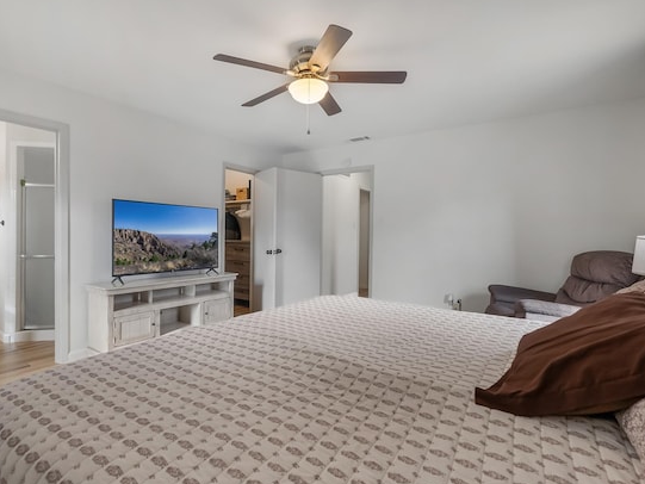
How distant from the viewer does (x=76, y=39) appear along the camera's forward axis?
2152 millimetres

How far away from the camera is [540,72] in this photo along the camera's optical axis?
2.75 metres

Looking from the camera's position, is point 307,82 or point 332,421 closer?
point 332,421

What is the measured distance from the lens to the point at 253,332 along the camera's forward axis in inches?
68.5

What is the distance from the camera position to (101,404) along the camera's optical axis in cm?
97

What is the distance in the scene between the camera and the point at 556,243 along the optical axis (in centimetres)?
369

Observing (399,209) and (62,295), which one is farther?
(399,209)

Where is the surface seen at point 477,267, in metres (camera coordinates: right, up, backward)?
(1.73, -0.29, -4.09)

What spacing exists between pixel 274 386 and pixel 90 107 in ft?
10.7

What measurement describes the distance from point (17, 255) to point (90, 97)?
1.93 m

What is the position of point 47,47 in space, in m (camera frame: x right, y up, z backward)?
(-1.84, 1.30, -2.23)

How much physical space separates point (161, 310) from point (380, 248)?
277 cm

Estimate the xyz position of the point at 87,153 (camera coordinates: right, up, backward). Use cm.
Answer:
(-215, 81, -309)

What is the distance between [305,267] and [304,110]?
7.60 ft

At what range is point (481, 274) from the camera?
4.07 m

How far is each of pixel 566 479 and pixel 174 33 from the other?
8.62 ft

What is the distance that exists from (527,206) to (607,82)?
1.26m

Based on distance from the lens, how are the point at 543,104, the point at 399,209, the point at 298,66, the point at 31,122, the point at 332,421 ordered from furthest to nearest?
the point at 399,209, the point at 543,104, the point at 31,122, the point at 298,66, the point at 332,421

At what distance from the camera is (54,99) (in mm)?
2849

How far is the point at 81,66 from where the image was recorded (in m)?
2.51

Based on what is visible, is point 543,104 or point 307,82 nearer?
point 307,82

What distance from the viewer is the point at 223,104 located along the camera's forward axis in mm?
3278

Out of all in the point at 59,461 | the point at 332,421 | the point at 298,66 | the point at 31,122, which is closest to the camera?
the point at 59,461
